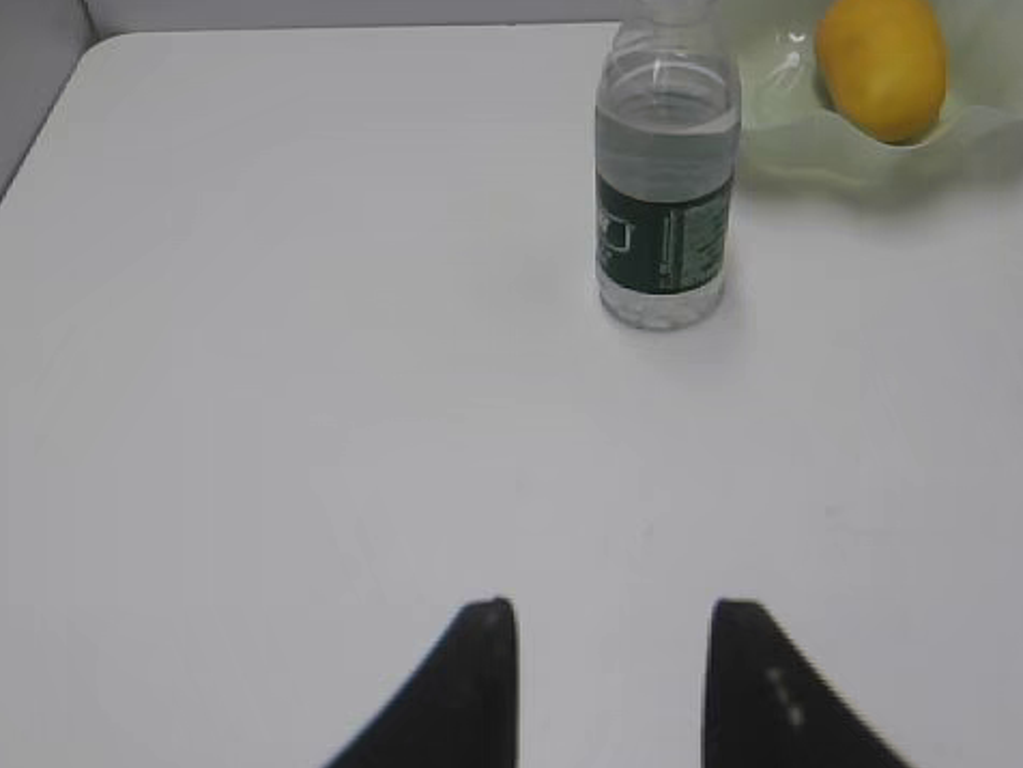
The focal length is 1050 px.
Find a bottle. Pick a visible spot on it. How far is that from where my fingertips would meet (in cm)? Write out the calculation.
Where the fingertips would meet: pixel (604, 673), depth ≈ 12.0 cm
Bottle: pixel (667, 104), depth ≈ 40.2 cm
Forward = object depth - fingertip depth = 40.2 - 12.0 = 28.2 cm
Right of the fingertips ≈ 2.9 cm
Down from the fingertips ≈ -14.2 cm
Distance = √(forward² + right² + down²) = √(28.2² + 2.9² + (-14.2)²) = 31.7 cm
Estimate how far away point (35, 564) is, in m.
0.408
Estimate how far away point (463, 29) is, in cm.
66.2
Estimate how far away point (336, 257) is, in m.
0.522
